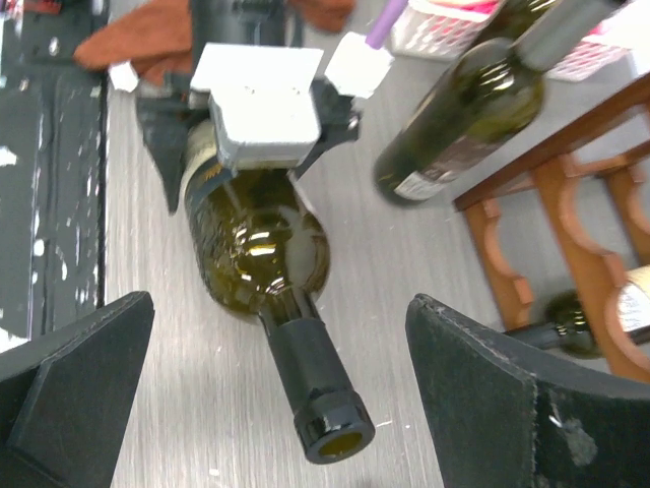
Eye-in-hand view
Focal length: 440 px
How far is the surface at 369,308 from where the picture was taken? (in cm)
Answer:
Estimated at 46.9 centimetres.
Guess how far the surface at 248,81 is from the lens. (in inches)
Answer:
About 7.1 inches from the camera.
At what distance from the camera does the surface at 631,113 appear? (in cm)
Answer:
Around 33.0 centimetres.
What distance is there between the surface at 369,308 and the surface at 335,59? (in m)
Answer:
Best guess: 0.322 metres.
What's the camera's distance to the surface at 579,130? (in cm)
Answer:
About 35.8 centimetres from the camera.
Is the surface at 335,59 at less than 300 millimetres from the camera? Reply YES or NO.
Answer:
YES
